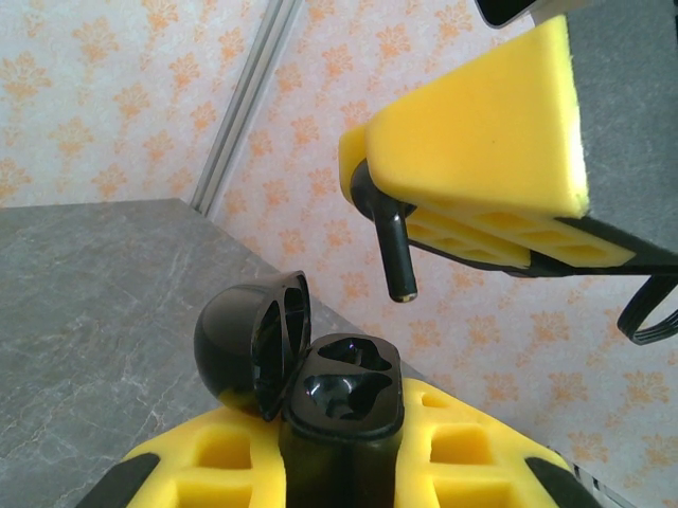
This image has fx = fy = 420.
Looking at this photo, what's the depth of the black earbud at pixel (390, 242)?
8cm

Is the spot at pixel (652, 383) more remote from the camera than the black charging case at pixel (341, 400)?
yes

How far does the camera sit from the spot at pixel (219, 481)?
6cm

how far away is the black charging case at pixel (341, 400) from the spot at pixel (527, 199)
5cm

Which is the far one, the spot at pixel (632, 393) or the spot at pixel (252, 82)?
the spot at pixel (252, 82)

